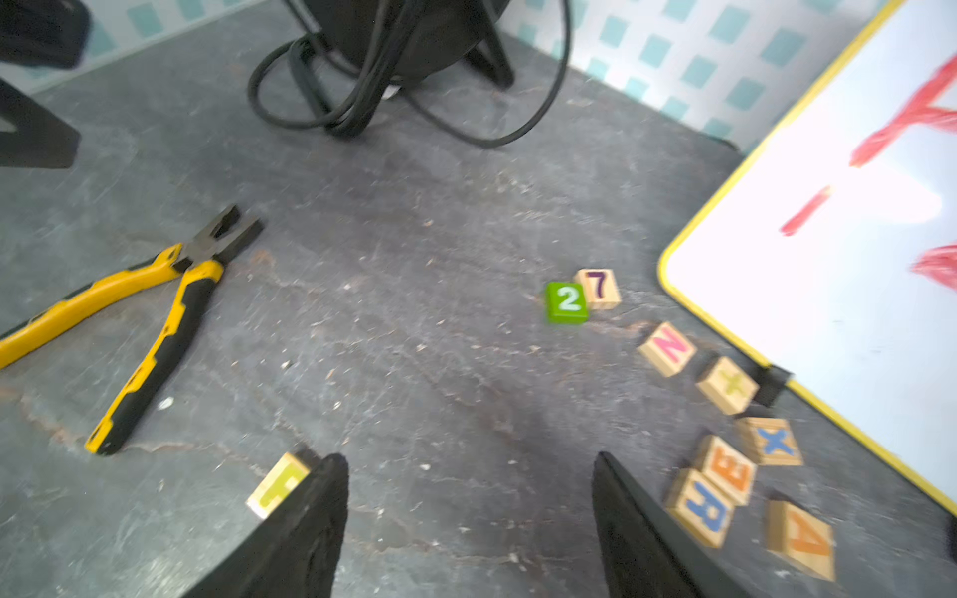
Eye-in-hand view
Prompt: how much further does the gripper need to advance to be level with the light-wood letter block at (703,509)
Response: 7.2 cm

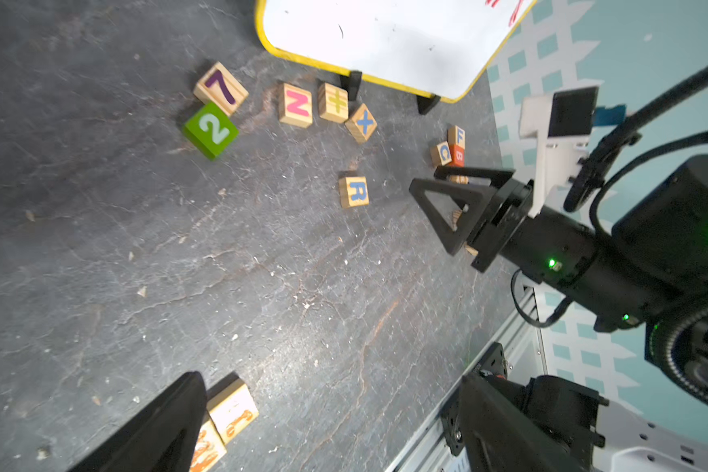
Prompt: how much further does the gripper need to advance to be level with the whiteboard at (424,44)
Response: 30.4 cm

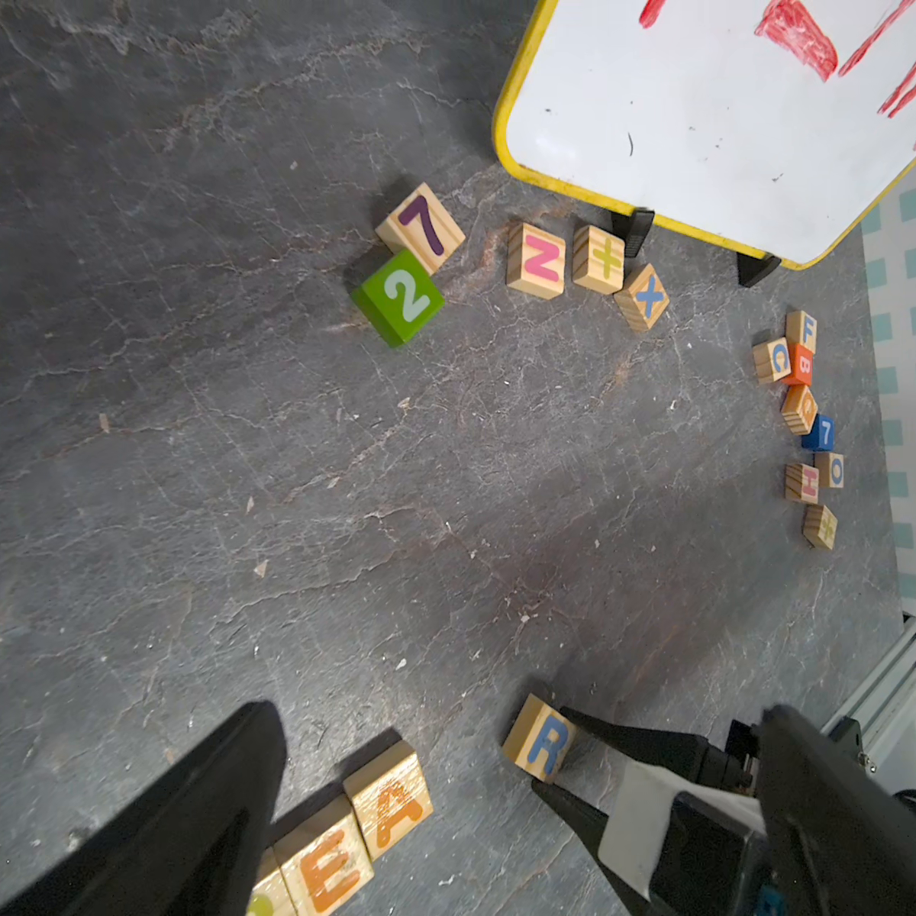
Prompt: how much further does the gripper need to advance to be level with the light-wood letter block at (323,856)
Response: 4.9 cm

